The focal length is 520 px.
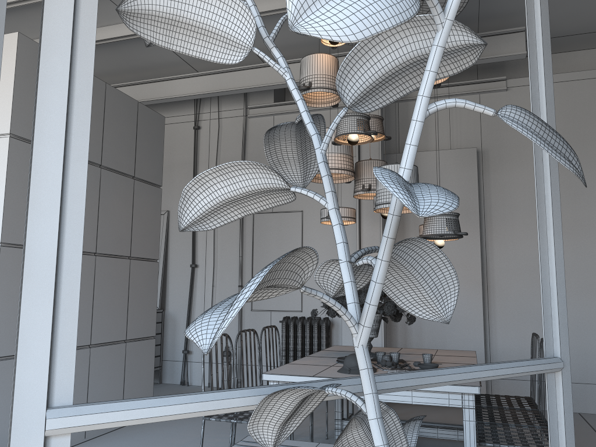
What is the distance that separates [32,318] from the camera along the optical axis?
45cm

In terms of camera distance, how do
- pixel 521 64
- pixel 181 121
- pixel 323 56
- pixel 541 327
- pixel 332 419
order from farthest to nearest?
pixel 181 121 > pixel 521 64 > pixel 541 327 > pixel 332 419 > pixel 323 56

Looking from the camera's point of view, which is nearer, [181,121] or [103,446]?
[103,446]

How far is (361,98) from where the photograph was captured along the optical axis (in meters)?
0.46

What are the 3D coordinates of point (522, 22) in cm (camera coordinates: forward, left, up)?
(586, -255, 227)

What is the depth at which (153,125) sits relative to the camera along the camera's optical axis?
565cm

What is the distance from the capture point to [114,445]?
14.1ft

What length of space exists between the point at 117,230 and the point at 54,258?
15.7 feet

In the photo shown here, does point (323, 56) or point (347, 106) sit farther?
point (323, 56)

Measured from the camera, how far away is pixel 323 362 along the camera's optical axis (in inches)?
141

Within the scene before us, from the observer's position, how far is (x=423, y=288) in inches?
20.3

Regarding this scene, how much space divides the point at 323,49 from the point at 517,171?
111 inches

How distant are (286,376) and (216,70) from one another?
486 cm

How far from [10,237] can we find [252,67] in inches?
152

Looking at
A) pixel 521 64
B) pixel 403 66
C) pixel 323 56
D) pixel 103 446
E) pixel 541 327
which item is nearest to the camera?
pixel 403 66

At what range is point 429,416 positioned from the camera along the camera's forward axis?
213 inches

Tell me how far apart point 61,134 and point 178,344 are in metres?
7.11

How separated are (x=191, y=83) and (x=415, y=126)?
701cm

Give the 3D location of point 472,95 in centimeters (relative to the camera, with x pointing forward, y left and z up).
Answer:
(640, -217, 158)

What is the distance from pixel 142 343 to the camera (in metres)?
5.32

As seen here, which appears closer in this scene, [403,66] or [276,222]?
[403,66]

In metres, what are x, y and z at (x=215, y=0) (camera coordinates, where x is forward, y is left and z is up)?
(0.52, 0.08, 0.22)

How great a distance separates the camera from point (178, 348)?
7.21 m
